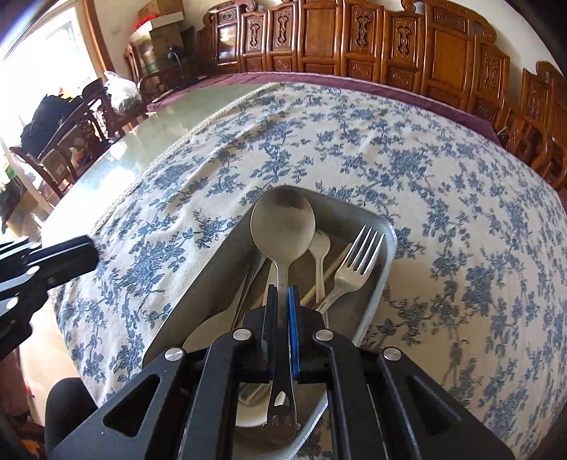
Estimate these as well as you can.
Question: Give an estimate of the distance between the point at column 311, row 192 and the point at column 412, row 195.
1. 83 mm
2. 153 mm
3. 282 mm
4. 520 mm
Answer: 2

Question: is the point at column 135, row 366 closer than 69 mm to the camera
1. Yes
2. No
Answer: 2

Question: Tell me which of the point at column 449, row 278 and the point at column 312, row 409 is more distant from the lens.
1. the point at column 449, row 278
2. the point at column 312, row 409
Answer: 1

Question: checking depth order, the point at column 145, row 221 or the point at column 432, row 358 nearer the camera?
1. the point at column 432, row 358
2. the point at column 145, row 221
Answer: 1

Question: Answer this for the image: the point at column 311, row 192 closer to the camera than the point at column 412, row 195?
1. Yes
2. No
Answer: 1

Question: how far the point at column 312, row 409 from the point at column 145, row 221
1. 204 mm
2. 307 mm
Answer: 2

